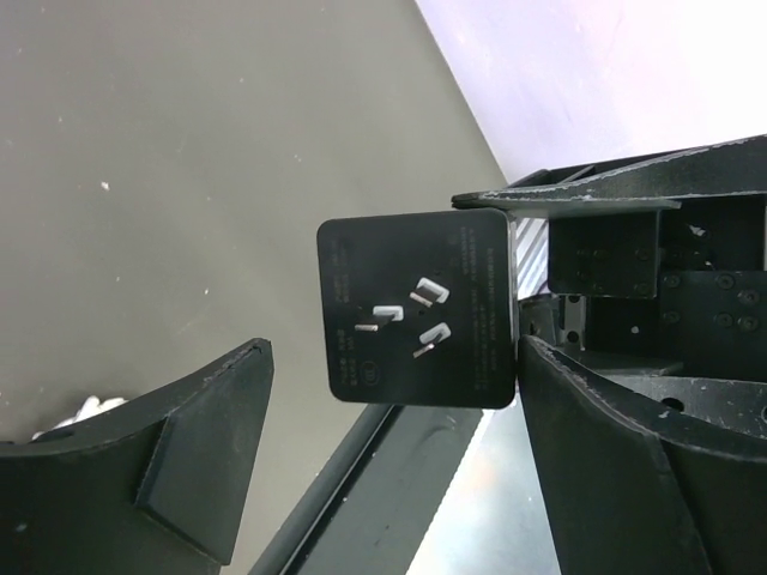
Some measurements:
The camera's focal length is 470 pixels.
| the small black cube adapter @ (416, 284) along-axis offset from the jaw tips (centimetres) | 1 |
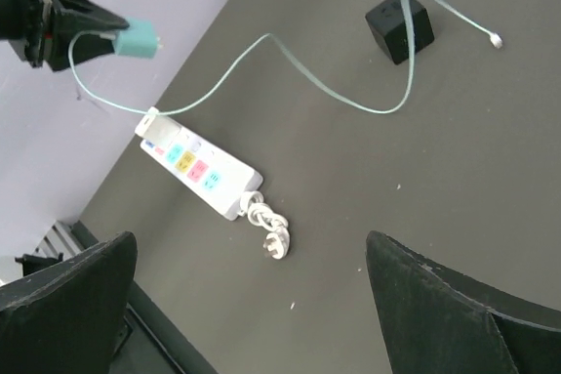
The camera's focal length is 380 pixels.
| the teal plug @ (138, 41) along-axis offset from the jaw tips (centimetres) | 32 |
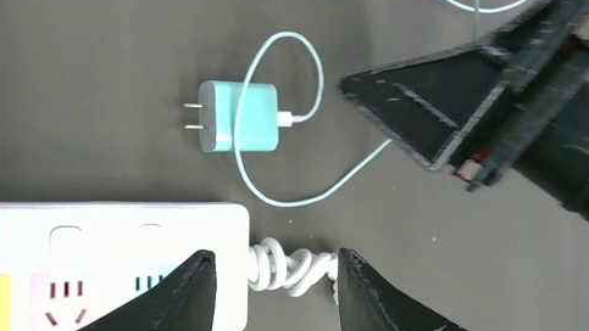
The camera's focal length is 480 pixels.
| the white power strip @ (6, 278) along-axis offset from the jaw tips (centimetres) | 3 |
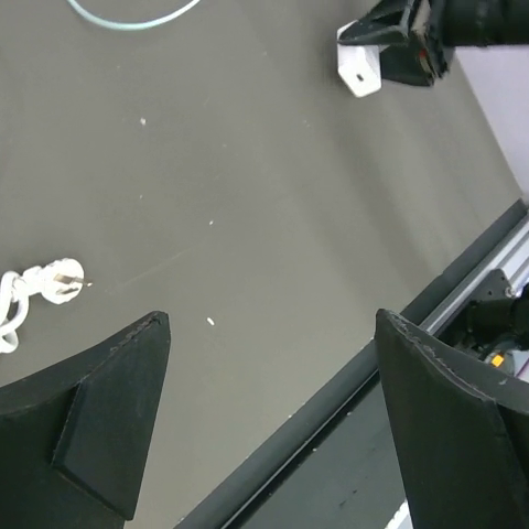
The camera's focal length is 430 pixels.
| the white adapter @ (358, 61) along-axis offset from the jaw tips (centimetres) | 37 |
